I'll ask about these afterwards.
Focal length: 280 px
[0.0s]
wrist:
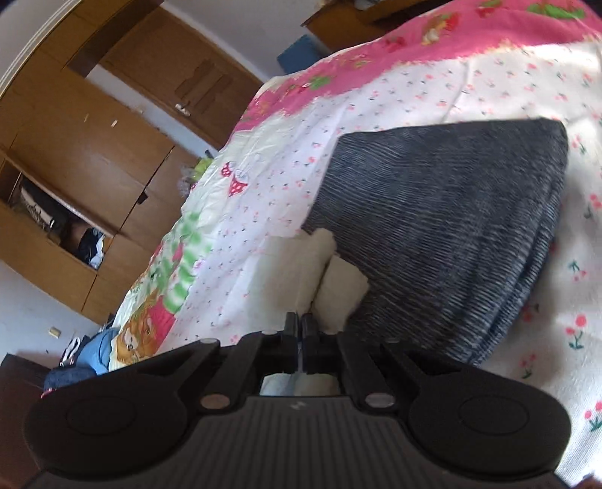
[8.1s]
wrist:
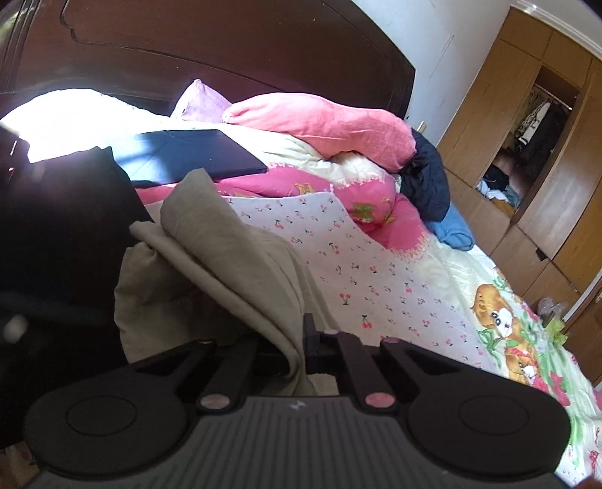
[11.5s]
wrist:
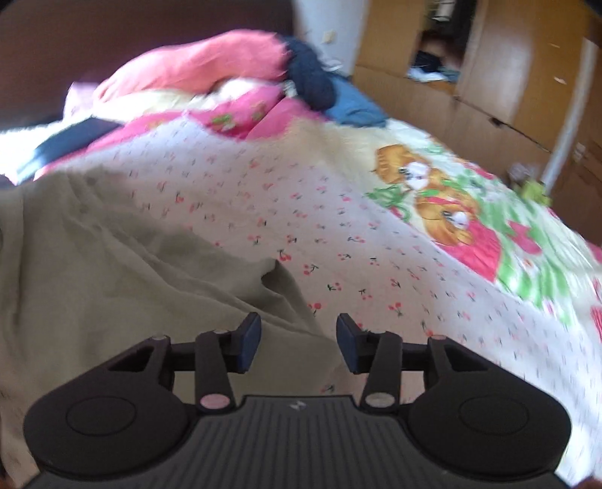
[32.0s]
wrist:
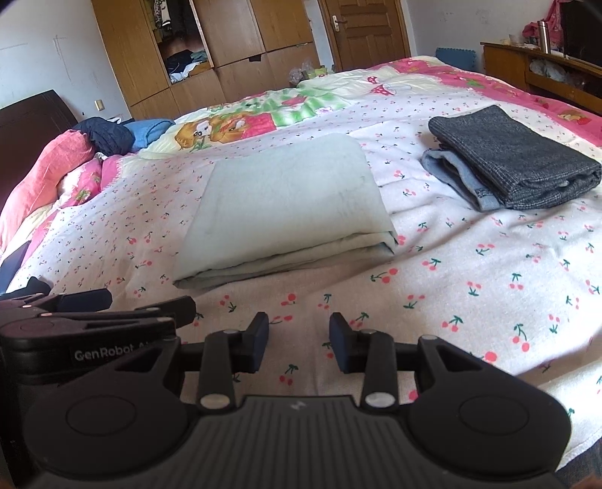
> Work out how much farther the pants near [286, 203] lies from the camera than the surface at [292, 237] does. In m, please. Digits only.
0.048
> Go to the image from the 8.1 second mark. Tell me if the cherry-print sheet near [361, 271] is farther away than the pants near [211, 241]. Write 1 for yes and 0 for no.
1
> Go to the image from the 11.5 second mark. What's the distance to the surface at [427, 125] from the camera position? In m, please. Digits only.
1.730
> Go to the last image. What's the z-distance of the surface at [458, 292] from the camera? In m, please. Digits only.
0.148
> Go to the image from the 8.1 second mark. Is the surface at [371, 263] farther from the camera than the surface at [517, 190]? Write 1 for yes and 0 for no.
0
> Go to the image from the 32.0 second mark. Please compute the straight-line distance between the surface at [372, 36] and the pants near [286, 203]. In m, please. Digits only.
2.979
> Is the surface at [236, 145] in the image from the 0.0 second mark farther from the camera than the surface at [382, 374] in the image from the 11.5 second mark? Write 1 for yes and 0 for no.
1
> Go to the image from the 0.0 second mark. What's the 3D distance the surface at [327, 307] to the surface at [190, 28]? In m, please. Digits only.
3.189
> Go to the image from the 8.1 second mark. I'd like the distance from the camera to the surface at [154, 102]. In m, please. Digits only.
0.507
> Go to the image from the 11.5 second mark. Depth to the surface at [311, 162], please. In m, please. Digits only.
0.447
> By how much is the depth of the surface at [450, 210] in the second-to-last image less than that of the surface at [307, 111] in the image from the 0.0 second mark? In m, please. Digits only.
0.079
